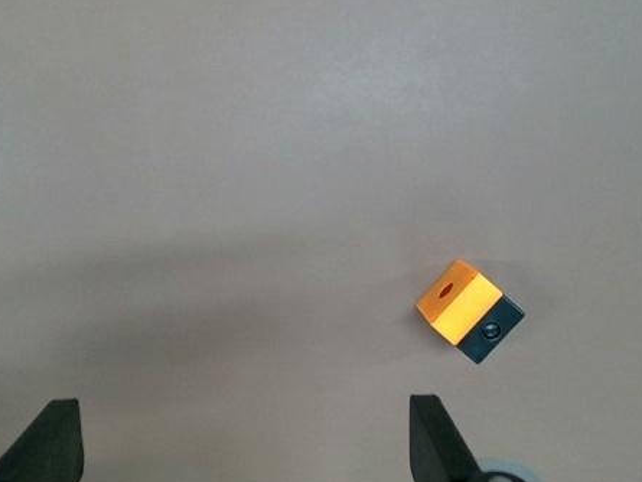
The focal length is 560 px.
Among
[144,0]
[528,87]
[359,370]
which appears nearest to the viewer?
[144,0]

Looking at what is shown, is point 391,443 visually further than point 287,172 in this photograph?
Yes

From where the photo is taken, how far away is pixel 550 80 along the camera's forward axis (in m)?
0.610

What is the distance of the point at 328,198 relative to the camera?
0.621m

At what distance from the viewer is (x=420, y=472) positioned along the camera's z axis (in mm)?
145

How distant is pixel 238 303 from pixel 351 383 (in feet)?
0.524

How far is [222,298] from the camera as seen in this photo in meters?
0.636

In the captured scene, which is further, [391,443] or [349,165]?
[391,443]

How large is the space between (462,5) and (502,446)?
0.505 meters

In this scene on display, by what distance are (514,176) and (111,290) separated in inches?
18.49

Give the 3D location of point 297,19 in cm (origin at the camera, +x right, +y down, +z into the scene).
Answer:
(-2.5, -23.9, 58.5)

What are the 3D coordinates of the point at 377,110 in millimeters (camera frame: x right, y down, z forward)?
(61, -143, 607)

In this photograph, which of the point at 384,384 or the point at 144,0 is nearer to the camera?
the point at 144,0

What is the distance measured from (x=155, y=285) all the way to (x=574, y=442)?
20.54 inches

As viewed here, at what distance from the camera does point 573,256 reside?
64.6 cm

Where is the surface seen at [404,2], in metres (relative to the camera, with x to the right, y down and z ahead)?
(0.089, -0.256, 0.588)

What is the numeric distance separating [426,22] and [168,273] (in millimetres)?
397

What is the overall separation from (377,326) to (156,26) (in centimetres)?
41.4

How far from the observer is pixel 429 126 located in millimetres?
613

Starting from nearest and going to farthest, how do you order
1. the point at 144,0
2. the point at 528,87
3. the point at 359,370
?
the point at 144,0, the point at 528,87, the point at 359,370

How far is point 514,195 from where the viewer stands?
0.631m

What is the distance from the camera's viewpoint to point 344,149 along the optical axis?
0.613m

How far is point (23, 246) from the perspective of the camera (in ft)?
2.013
